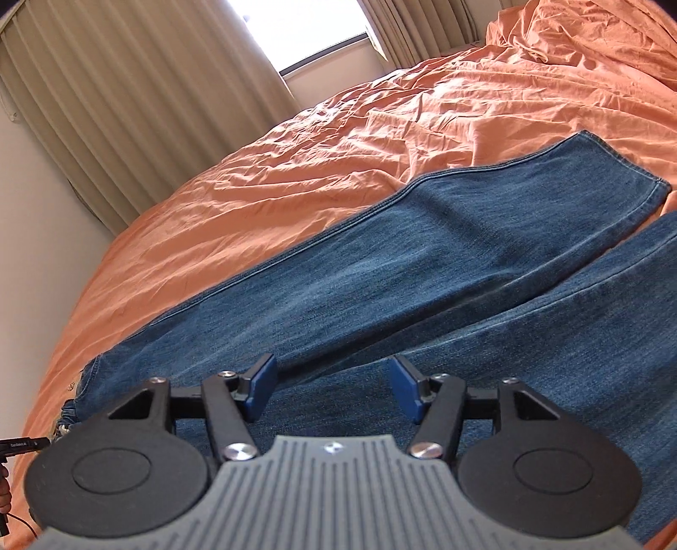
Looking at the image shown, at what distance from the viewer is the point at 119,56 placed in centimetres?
106.0

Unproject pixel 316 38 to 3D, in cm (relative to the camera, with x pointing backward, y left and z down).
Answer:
(-146.3, 11.5, -147.1)

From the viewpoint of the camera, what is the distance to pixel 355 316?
0.27 meters

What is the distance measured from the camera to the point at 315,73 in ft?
4.93

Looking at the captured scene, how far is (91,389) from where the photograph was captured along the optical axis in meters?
0.38

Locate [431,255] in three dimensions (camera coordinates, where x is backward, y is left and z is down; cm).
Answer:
(-27.6, -8.6, -2.6)

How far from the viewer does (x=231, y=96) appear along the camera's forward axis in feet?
4.57

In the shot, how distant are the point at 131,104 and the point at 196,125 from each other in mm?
440

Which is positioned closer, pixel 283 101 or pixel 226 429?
pixel 226 429

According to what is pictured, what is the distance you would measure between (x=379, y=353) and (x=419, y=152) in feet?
1.05

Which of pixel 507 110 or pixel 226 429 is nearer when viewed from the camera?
pixel 226 429

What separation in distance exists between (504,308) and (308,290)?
198mm

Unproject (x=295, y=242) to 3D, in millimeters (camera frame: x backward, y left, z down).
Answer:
(-419, 54, -57)

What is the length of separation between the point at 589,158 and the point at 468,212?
0.20 m

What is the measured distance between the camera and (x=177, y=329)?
1.336 feet

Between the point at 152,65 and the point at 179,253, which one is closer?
the point at 179,253

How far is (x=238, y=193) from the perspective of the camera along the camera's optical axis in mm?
668

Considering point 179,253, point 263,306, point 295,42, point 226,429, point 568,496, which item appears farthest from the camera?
point 295,42

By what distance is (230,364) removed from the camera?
29.9 cm

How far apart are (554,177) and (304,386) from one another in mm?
339

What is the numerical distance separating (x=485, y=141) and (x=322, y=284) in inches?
11.70

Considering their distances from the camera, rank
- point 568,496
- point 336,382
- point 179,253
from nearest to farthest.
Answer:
point 568,496
point 336,382
point 179,253

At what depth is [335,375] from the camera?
0.23 meters
